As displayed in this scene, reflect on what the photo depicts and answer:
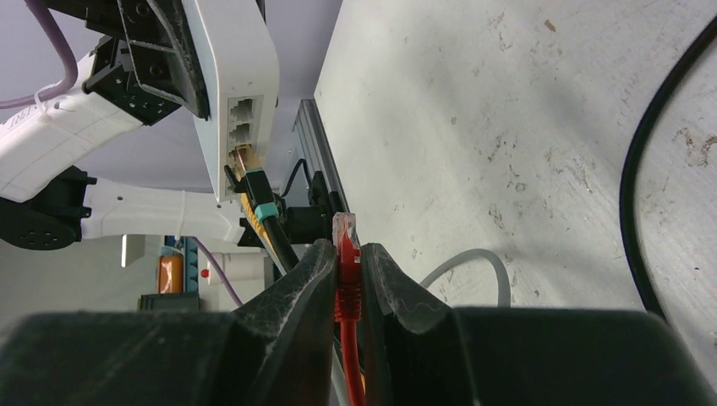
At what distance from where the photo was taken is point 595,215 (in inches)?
8.69

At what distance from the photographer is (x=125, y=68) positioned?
0.915 ft

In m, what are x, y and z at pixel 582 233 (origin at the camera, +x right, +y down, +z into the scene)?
(0.142, 0.019, 0.229)

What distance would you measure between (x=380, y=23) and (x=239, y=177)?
1.273 feet

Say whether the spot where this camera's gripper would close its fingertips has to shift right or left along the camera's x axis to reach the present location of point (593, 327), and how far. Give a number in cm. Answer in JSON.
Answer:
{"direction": "right", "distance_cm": 2.4}

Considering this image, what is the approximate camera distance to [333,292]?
11.3cm

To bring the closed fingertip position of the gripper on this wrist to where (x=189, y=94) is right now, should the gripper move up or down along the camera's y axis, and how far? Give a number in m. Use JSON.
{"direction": "up", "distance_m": 0.067}

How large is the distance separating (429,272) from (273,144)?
1.918ft

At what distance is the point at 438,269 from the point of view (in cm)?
35.8

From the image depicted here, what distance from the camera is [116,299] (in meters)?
2.533

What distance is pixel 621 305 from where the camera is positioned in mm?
207

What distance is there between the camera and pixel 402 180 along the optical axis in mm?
421

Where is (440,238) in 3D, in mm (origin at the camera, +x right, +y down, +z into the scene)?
(82, 35, 357)

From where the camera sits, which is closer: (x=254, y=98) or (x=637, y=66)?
(x=254, y=98)

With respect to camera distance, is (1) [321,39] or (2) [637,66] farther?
(1) [321,39]

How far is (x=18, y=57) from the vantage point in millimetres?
559

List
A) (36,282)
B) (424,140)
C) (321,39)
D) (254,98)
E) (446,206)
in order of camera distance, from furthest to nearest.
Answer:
(36,282)
(321,39)
(424,140)
(446,206)
(254,98)

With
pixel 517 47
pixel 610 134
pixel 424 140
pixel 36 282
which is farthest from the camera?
pixel 36 282

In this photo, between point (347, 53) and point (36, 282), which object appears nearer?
point (347, 53)

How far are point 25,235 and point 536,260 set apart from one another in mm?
510

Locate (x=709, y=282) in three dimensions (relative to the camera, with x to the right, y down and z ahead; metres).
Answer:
(0.168, 0.038, 0.172)

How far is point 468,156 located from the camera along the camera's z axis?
1.057 feet

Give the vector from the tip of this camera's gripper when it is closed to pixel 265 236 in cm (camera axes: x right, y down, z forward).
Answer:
(-3.6, -0.3, 1.2)

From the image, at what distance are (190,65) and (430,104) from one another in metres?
0.266

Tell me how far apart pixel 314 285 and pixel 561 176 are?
0.698 feet

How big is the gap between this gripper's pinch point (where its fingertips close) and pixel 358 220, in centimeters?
37.4

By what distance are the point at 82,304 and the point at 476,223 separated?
2975mm
